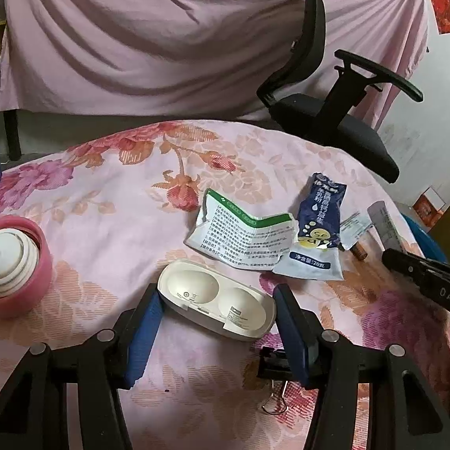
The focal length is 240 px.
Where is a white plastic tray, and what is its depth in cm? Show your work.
Pixel: (215, 300)
Edges: (159, 276), (272, 327)
Span in the image = sqrt((272 - 159)^2 + (327 - 276)^2) = 124 px
Physical span ≈ 5.9 cm
Distance = focal length * physical span / span in the image = 240 * 5.9 / 124 = 11.4 cm
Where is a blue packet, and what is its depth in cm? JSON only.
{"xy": [319, 222], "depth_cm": 18.9}
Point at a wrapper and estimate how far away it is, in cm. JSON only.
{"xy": [246, 234], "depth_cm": 16.5}
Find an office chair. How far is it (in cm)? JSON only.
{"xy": [333, 120], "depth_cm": 48.7}
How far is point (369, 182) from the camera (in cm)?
27.5
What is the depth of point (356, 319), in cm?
13.0
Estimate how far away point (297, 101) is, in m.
0.660
